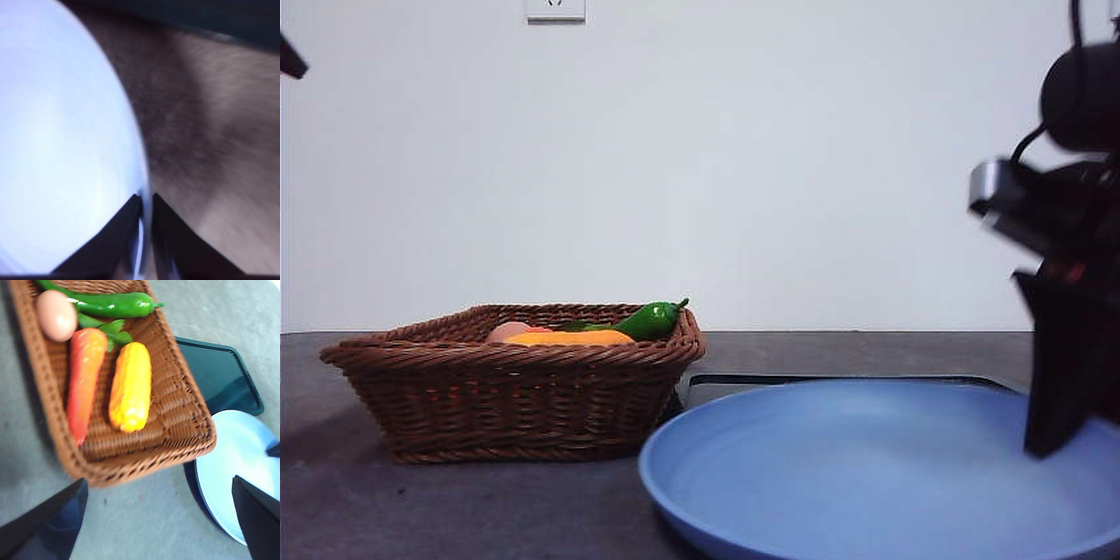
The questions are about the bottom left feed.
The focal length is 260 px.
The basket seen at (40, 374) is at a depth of 25 cm.
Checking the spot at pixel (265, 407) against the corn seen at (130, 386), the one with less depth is the corn seen at (130, 386).
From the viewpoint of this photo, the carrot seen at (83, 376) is 30 cm away.
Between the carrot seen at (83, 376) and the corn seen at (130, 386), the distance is 5 cm.
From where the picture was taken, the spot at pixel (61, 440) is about 23 cm away.
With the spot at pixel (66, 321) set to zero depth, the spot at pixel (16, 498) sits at -6 cm.
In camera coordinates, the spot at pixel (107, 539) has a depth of 28 cm.
